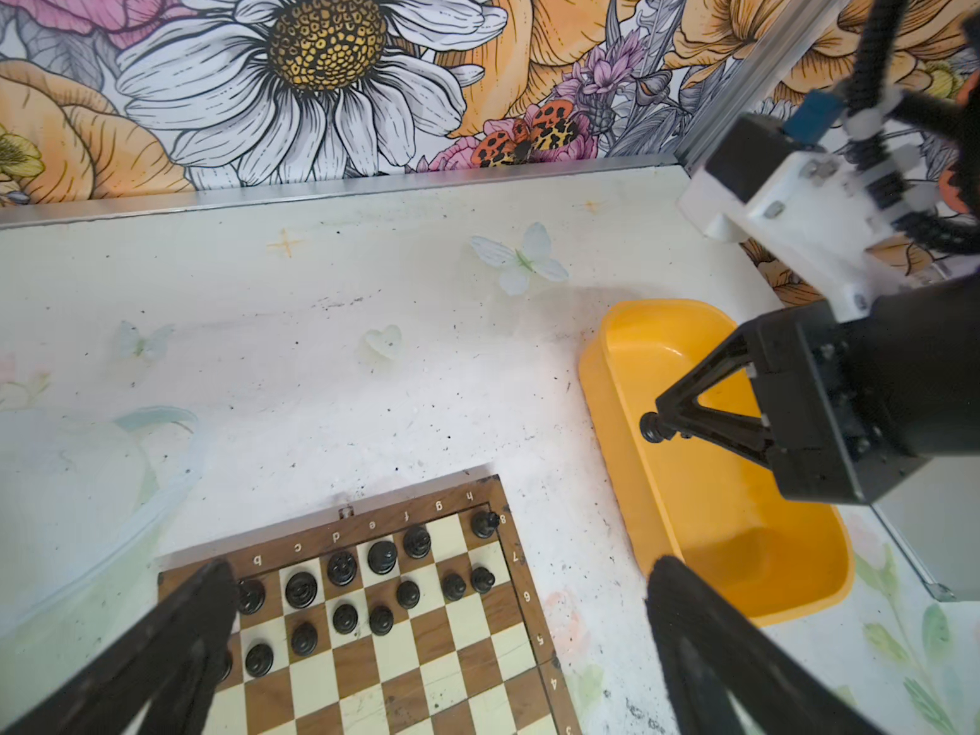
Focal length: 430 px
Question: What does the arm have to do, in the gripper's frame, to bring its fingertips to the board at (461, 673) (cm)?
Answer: 1.3 right; 21.7 down; 9.6 forward

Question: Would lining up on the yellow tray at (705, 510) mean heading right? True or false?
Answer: True.

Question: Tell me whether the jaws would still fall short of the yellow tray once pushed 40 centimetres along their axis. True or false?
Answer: False.

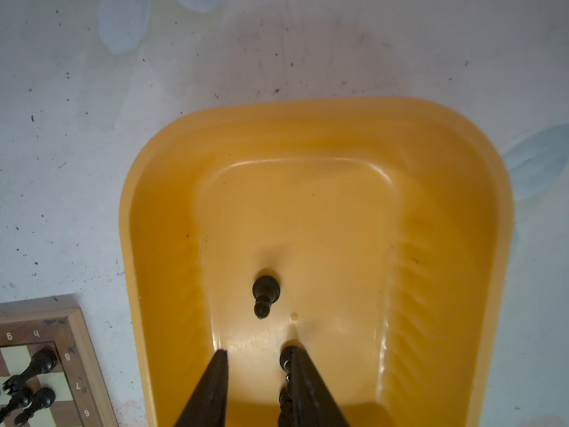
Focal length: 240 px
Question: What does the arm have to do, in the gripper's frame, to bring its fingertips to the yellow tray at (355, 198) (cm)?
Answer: 6.5 right; 3.2 up; 8.5 forward

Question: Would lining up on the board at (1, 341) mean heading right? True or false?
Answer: False.

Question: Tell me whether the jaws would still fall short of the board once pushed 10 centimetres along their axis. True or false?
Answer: False.

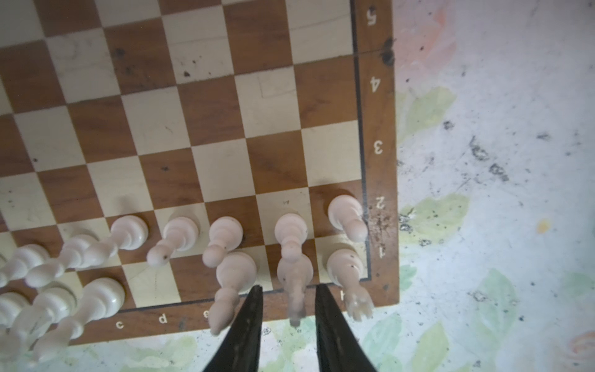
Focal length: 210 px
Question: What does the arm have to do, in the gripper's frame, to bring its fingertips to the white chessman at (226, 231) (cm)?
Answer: 2.9 left; 2.3 up; 1.7 forward

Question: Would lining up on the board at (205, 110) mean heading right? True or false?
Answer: False.

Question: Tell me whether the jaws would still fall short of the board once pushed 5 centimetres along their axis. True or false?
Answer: False.

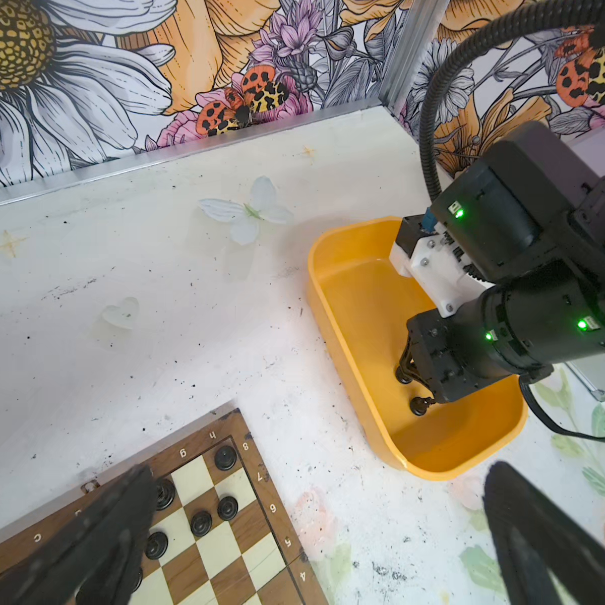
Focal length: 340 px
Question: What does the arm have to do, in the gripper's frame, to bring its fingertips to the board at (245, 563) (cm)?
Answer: 5.7 left; 20.2 down; 8.4 forward

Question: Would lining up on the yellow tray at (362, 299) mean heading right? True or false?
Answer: True.

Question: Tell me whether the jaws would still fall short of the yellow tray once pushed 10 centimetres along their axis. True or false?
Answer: True.

